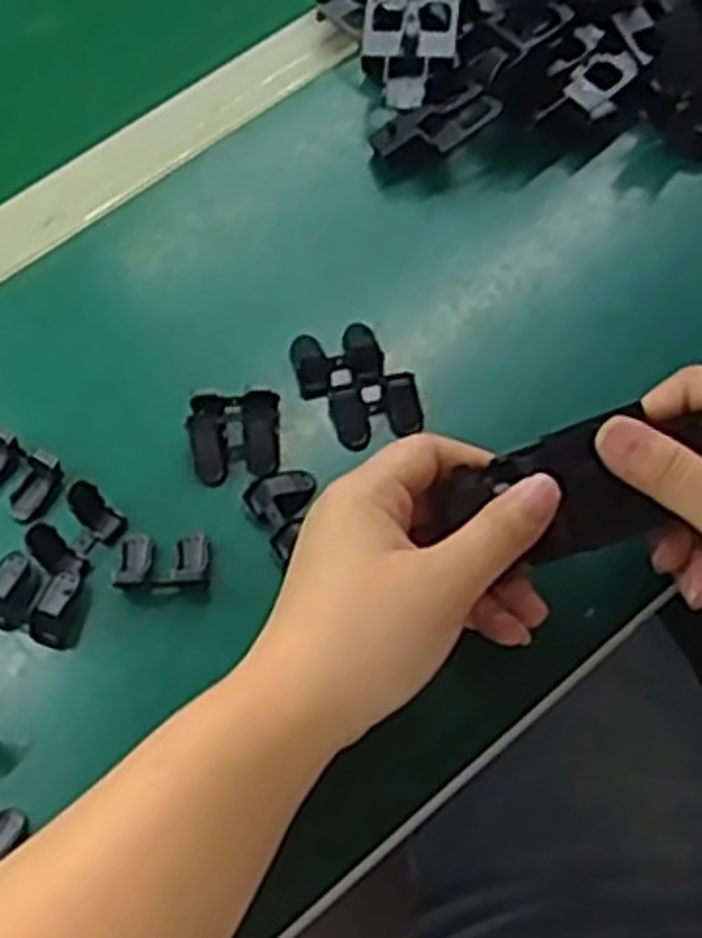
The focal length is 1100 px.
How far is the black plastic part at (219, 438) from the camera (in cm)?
45.7
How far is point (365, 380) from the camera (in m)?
0.46
